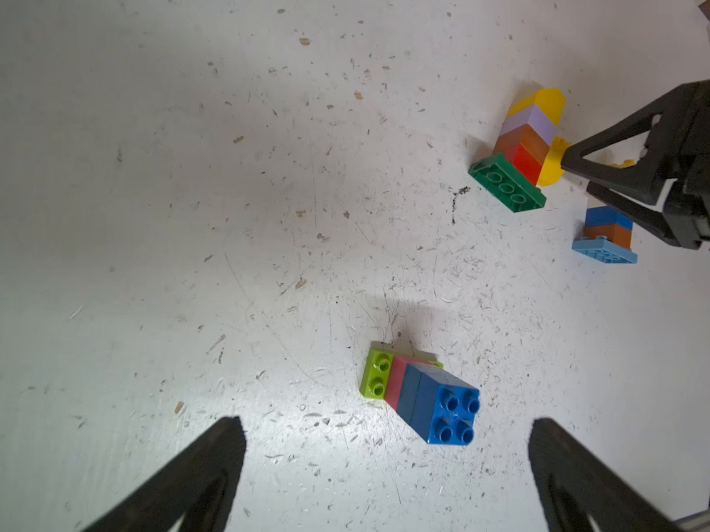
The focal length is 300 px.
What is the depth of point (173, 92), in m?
0.167
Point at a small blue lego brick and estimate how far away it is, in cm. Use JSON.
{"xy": [599, 248], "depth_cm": 29.7}
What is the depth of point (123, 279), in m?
0.158
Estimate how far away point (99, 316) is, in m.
0.154
